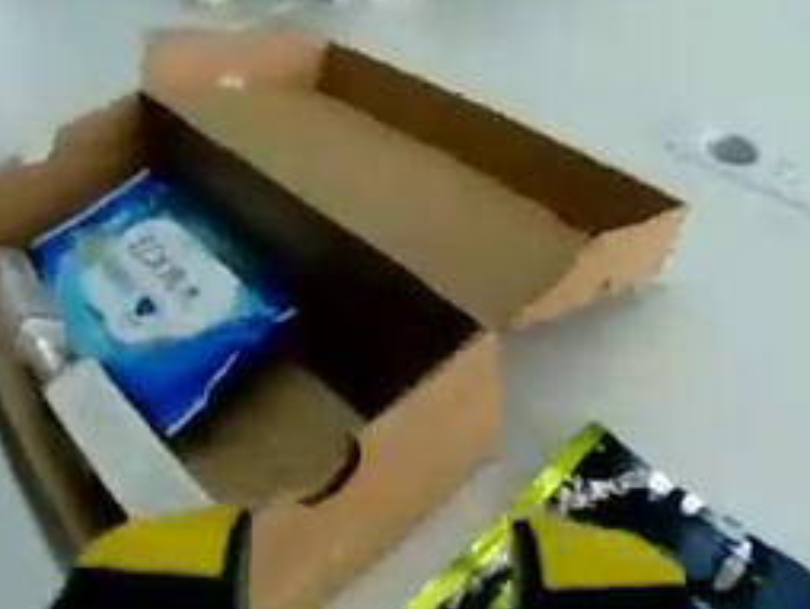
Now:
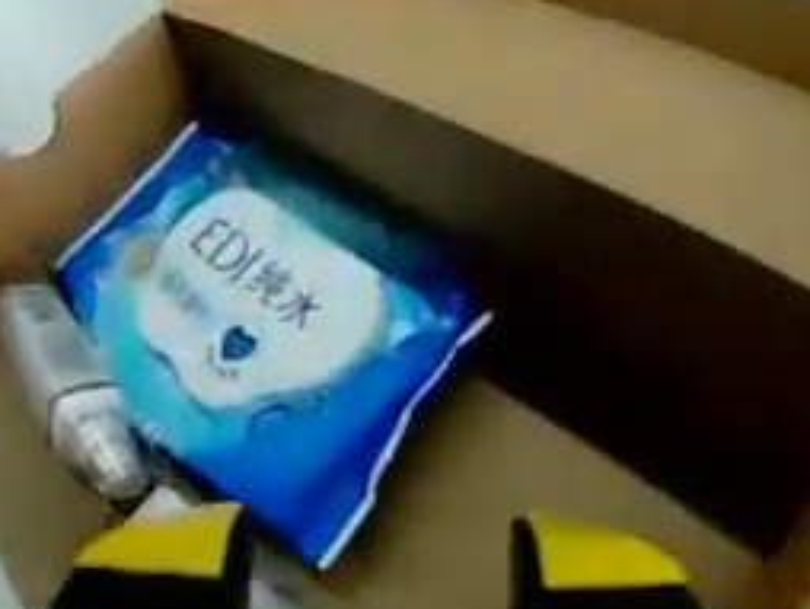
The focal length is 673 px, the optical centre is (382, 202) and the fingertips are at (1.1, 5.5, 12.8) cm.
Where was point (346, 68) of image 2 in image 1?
[247, 155]
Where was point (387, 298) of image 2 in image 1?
[240, 294]
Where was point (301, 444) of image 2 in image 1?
[169, 367]
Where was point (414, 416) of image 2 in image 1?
[238, 358]
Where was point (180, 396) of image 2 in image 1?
[101, 333]
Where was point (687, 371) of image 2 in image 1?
[390, 344]
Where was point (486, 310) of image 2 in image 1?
[293, 307]
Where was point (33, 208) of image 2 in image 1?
[27, 203]
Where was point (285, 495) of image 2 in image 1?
[153, 393]
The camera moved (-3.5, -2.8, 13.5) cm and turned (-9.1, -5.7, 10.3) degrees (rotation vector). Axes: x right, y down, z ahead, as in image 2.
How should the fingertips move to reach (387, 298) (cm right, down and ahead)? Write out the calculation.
In image 1: (240, 294)
Lens distortion: small
With the camera's turn undone = (240, 294) rotated by (9.1, 5.7, -10.3) degrees = (318, 204)
Parallax in y = 204 − 298 = -94 px
Pixels from centre = 204 − 202 = 2 px
Depth = (focal length × move down − pixels from centre × move ahead) ÷ parallax = (673 × (-2.8) − 2 × 13.5) ÷ (-94) = (-1884.4 − 27) ÷ (-94) = -1911.4 ÷ (-94) = 20.3 cm
Right of the camera = (x − centre x) × depth ÷ focal length = (387 − 382) × 20.3 ÷ 673 = 0.2 cm
Down from the camera = (y − centre y) × depth ÷ focal length = (298 − 202) × 20.3 ÷ 673 = 2.9 cm
Offset = (right, down, depth) − fingertips = (0.2, 2.9, 20.3) − (1.1, 5.5, 12.8) = (-0.9, -2.6, 7.5) cm
Between the fingers? no
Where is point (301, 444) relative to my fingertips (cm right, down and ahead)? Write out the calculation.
In image 1: (169, 367)
Lens distortion: small
With the camera's turn undone = (169, 367) rotated by (9.1, 5.7, -10.3) degrees = (267, 282)
Parallax in y = 282 − 444 = -162 px
Pixels from centre = 282 − 202 = 80 px
Depth = (focal length × move down − pixels from centre × move ahead) ÷ parallax = (673 × (-2.8) − 80 × 13.5) ÷ (-162) = (-1884.4 − 1080) ÷ (-162) = -2964.4 ÷ (-162) = 18.3 cm
Right of the camera ≈ -2.3 cm
Down from the camera ≈ 6.9 cm
Offset = (right, down, depth) − fingertips = (-2.3, 6.9, 18.3) − (1.1, 5.5, 12.8) = (-3.4, 1.4, 5.5) cm
Between the fingers? no
